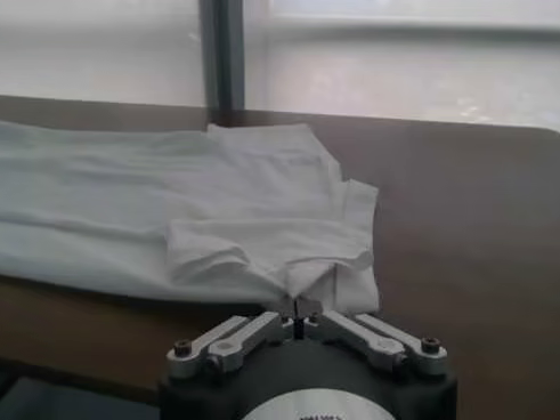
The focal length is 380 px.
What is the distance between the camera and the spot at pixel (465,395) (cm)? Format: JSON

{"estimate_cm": 23.1}

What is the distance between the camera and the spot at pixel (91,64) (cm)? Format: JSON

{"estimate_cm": 93.3}

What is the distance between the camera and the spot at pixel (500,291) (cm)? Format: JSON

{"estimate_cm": 32.3}

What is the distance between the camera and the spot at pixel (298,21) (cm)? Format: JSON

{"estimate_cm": 85.0}

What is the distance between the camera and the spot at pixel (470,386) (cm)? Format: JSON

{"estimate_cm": 23.7}

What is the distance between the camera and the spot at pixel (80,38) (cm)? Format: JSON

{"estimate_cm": 91.2}

